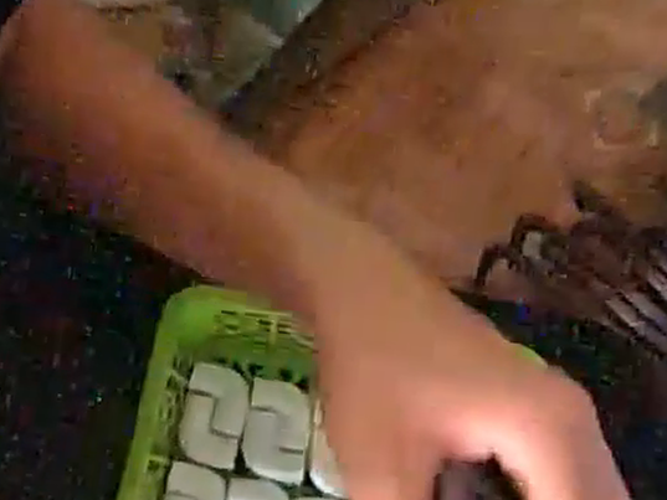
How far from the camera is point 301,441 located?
546 mm

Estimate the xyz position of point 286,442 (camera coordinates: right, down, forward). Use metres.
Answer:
(-0.029, 0.115, 0.546)

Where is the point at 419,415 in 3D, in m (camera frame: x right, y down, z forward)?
(0.029, 0.057, 0.318)

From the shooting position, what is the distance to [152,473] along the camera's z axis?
19.94 inches

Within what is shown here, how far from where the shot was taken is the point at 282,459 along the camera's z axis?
1.778 feet

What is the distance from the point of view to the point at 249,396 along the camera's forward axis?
1.811ft

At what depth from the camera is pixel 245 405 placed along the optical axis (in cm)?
55.0

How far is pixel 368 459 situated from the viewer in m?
0.318

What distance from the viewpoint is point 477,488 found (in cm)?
30.0

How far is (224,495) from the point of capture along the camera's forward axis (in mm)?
542

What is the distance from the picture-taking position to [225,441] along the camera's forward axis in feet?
1.789

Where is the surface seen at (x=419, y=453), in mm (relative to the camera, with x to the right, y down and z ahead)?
(29, 69, 313)
